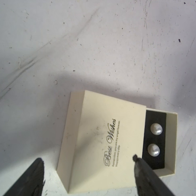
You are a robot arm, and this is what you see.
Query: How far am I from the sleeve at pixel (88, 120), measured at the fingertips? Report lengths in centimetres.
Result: The gap is 3.4 centimetres.
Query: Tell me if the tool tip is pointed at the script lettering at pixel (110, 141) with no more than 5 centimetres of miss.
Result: yes
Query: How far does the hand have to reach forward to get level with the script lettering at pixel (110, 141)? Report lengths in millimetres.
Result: Looks like 31 millimetres.
